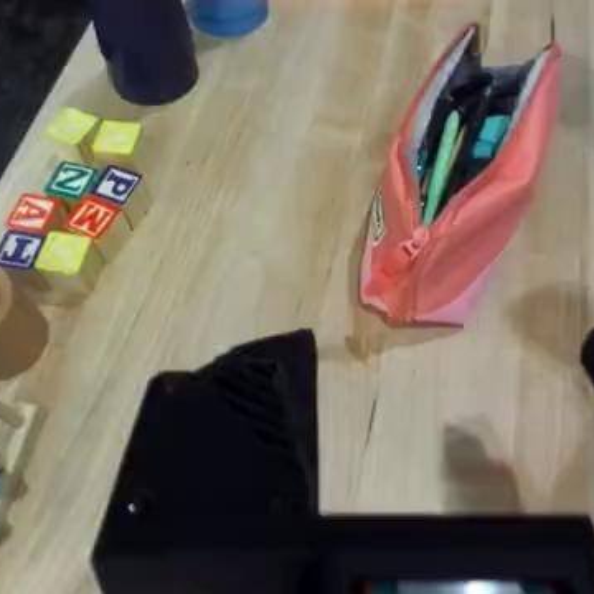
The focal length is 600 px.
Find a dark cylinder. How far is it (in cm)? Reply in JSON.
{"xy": [141, 25], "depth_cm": 45.2}
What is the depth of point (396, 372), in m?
0.399
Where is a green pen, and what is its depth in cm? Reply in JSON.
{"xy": [441, 170], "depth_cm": 42.6}
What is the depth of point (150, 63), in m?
0.478
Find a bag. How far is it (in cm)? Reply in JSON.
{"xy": [426, 266], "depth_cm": 35.5}
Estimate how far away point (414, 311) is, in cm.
38.6
